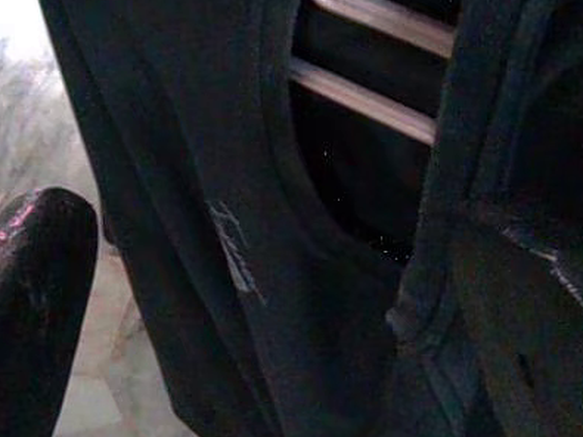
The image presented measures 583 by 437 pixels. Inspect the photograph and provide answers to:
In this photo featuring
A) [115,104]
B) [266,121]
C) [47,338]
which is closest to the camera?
[47,338]

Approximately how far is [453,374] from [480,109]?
102 millimetres

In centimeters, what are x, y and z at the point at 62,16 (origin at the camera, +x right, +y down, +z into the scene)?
(-11.1, -9.8, 27.8)

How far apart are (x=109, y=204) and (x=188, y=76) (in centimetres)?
17.3

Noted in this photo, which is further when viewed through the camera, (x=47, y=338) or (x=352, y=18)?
(x=352, y=18)

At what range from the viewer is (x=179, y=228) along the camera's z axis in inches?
13.92

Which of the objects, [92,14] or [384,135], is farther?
[92,14]

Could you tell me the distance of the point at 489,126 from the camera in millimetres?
152

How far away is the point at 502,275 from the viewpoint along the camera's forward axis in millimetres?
88

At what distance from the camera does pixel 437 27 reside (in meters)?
0.177

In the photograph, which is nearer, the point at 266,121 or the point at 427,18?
the point at 427,18

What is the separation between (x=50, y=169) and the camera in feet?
3.579

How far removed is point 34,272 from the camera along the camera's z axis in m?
0.071

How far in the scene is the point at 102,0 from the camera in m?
0.252

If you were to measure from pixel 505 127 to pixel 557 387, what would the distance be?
0.087m

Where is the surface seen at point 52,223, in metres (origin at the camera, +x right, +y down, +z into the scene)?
(-0.032, 0.001, 0.079)

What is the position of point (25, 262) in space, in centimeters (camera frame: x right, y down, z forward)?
(-3.2, 0.5, 7.0)

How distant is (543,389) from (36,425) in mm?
64

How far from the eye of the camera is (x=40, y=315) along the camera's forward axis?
2.85 inches

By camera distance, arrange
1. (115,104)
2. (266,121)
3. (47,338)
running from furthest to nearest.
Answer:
(115,104) > (266,121) > (47,338)

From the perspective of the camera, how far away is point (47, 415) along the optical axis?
0.258 feet

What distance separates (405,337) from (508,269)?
0.425 ft
